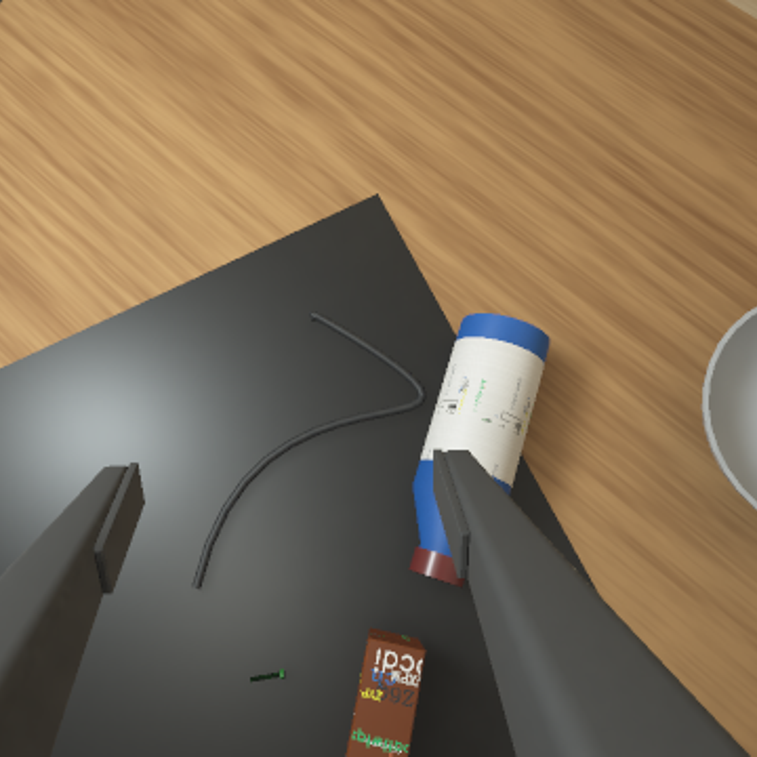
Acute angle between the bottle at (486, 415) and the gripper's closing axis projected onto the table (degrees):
69 degrees
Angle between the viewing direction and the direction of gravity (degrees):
14 degrees
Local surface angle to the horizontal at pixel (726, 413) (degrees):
34 degrees
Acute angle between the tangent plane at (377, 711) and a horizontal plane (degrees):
0 degrees
